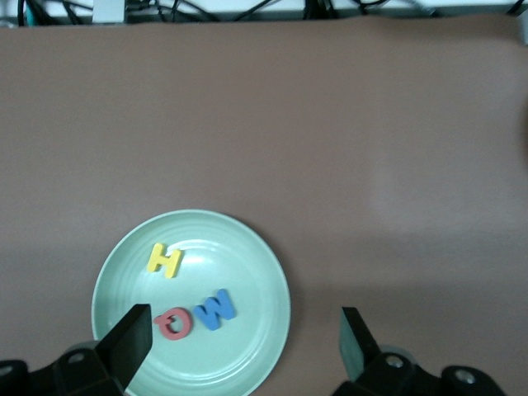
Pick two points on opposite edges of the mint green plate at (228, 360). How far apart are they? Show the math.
Real size ≈ 19.8 cm
Edges: (92, 302), (289, 302)
Size in pixels = 289 - 92 = 197 px
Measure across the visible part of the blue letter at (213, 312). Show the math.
Real size ≈ 3.6 cm
Edges: (202, 320), (230, 301)
Size in pixels = √((230 - 202)² + (320 - 301)²) = 34 px
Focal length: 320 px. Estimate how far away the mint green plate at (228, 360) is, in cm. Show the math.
Depth = focal length · real size / size in pixels = 320 · 19.8 / 197 = 32.2 cm
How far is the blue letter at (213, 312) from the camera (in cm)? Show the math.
Depth = focal length · real size / size in pixels = 320 · 3.6 / 34 = 33.9 cm
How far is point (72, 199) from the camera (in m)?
0.361
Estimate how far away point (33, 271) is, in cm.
35.2
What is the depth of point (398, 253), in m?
0.344
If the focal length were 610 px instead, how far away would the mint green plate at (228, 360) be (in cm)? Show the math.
Depth = focal length · real size / size in pixels = 610 · 19.8 / 197 = 61.3 cm
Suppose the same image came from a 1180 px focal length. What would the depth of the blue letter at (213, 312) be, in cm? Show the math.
Depth = focal length · real size / size in pixels = 1180 · 3.6 / 34 = 124.9 cm
